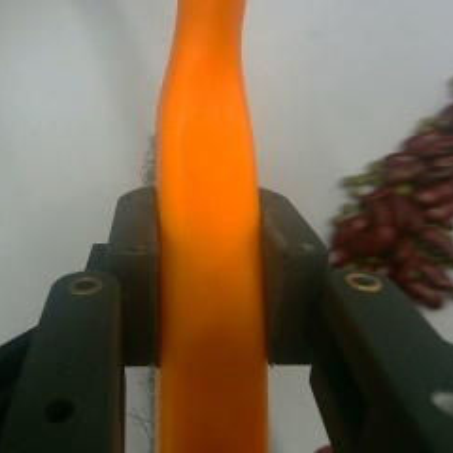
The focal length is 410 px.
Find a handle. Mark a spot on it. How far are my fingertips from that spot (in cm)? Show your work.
Where the fingertips would meet: at (201, 250), depth ≈ 11.2 cm
Handle: at (208, 234), depth ≈ 8.2 cm
Forward = object depth - fingertip depth = 8.2 - 11.2 = -3.0 cm
Right of the fingertips ≈ -0.1 cm
Down from the fingertips ≈ -0.5 cm
Straight-line distance = √(forward² + right² + down²) = √((-3.0)² + (-0.1)² + (-0.5)²) = 3.0 cm
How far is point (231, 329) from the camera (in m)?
0.08
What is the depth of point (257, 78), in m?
0.19
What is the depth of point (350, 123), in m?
0.18
